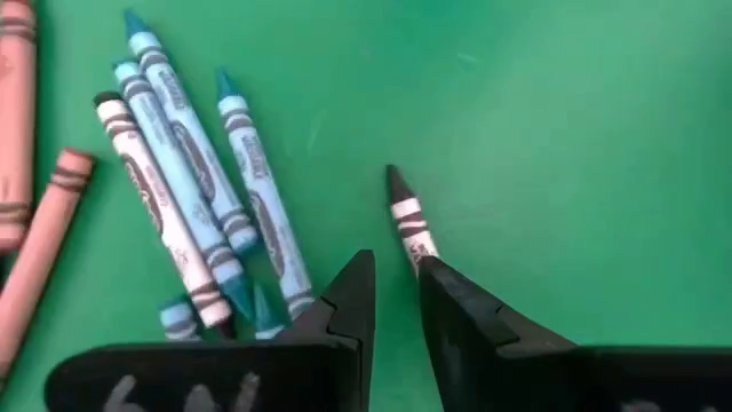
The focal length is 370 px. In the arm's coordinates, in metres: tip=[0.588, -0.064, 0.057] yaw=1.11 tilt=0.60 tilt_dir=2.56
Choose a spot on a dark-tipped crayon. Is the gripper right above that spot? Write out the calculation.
Dark-tipped crayon: at (407, 218)
Going straight down, the gripper lands at: (399, 273)
Error right in the picture ≈ 0.001 m
Error up in the picture ≈ 0.017 m
Picture right, in the arm's axes = (cos(yaw), sin(yaw)) = (cos(1.11), sin(1.11)) = (0.445, 0.896)
Picture up, in the arm's axes = (-sin(yaw), cos(yaw)) = (-0.896, 0.445)
Move = error right × picture right + error up × picture up = 0.001 × (0.445, 0.896) + 0.017 × (-0.896, 0.445) = (-0.015, 0.008) m
New position = tip + move = (0.588, -0.064) + (-0.015, 0.008) = (0.573, -0.056) m
Distance to move = √((-0.015)² + 0.008²) = 0.017 m
Lined up (within 0.02 m)? 0.017 < 0.02, so yes
